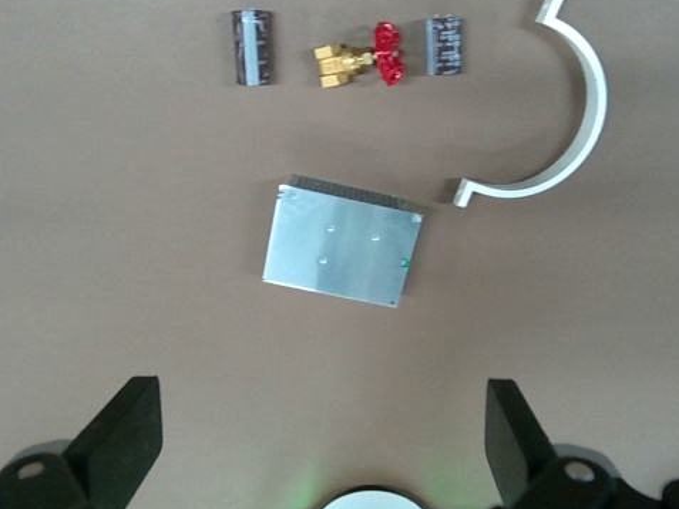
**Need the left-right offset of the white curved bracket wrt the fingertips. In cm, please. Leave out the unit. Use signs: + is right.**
20.8

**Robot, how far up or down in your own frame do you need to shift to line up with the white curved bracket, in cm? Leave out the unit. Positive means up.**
7.7

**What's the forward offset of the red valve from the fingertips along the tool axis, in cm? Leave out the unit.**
29.7

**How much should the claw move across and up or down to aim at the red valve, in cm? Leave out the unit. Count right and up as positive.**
(3.5, 14.8)

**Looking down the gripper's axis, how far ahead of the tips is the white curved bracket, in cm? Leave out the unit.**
33.7

